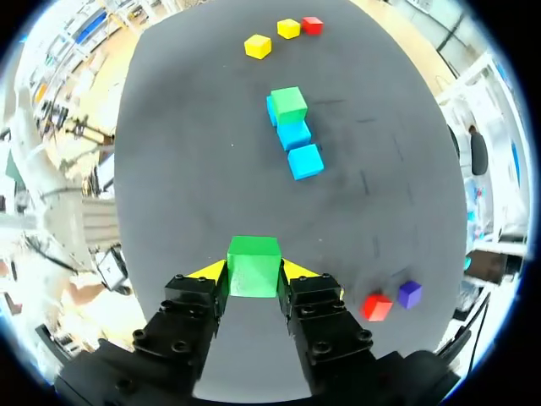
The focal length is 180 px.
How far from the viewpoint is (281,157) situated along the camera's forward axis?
21.6cm

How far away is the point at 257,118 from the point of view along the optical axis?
0.222m

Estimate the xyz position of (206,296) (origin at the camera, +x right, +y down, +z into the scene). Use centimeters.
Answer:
(-2.3, 4.3, 6.7)

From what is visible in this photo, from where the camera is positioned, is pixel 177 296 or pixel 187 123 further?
pixel 187 123

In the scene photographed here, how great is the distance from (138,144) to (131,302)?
1.410m

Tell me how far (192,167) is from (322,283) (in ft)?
0.683

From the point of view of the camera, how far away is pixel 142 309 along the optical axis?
0.220 meters

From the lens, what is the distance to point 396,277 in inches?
7.43

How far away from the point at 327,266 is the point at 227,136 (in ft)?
0.691

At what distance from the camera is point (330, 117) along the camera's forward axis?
21.4cm

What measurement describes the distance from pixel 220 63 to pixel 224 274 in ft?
1.012

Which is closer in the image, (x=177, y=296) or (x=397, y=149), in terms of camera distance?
(x=177, y=296)

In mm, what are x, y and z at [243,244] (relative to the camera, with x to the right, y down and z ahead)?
(-9, 29, 107)

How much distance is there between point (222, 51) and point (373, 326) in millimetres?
537

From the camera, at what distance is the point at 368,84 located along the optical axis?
0.693ft

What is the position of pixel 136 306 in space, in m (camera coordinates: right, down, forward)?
(-0.952, 0.854, 0.949)

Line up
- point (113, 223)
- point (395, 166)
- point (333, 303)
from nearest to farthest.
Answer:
point (333, 303) → point (395, 166) → point (113, 223)

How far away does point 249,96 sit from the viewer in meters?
0.226

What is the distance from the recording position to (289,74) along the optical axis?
0.224m

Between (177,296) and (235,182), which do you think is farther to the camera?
(235,182)

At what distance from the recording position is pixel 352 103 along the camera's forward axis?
0.212 m

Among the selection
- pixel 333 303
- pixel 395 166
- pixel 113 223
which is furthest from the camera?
pixel 113 223

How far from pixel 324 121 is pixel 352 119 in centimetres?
4.4
